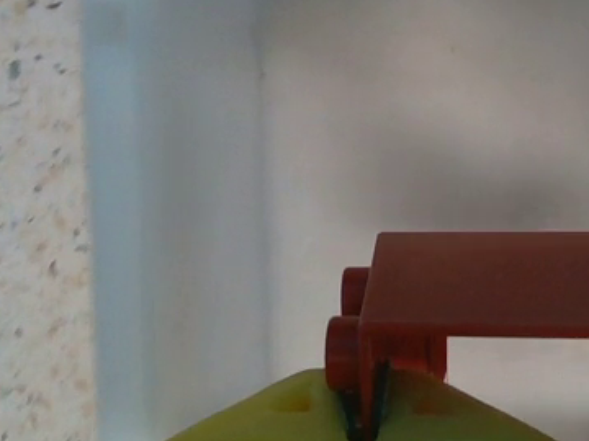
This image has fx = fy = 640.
Question: Depth ordering question: the point at <427, 36> in front of the point at <128, 56> relative to the camera? (yes/no)
Answer: no

Question: In terms of depth, which comes first from the camera: the point at <342, 118> or the point at <195, 221>?
Answer: the point at <195, 221>

Question: What's the depth to the point at <89, 260> in centimetres? Roughly is fine.
Answer: ~19 centimetres

Question: Depth reading at the point at <553, 420> in centimetres? Roughly is fine.
Answer: ~17 centimetres

Question: I want to know how far the point at <319, 198> is from the camera. In centimetres, please. Roughly is fine.
Answer: ~17 centimetres

Question: Calculate the distance from the point at <128, 56> to the point at <427, 36>. In centimetres, please. Roughly is fine.
Answer: ~9 centimetres

